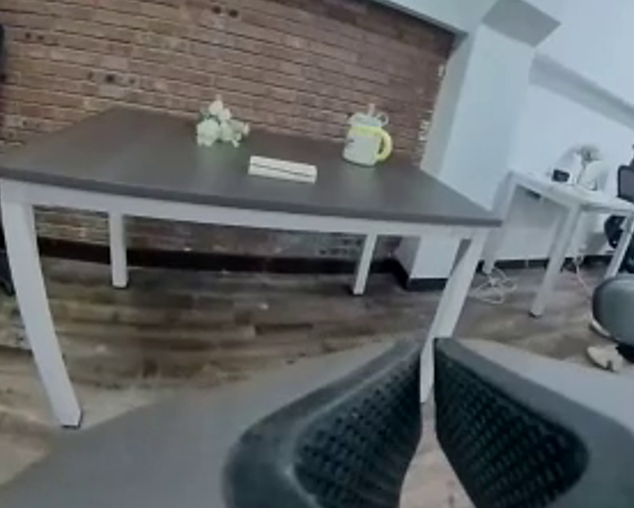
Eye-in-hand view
Give me the depth of pixel 584,256. Round it.
2.4 metres
camera to pixel 161,79 distance pls
Round it.
1.3 metres
please estimate depth for pixel 256,141
Round it.
1.2 metres
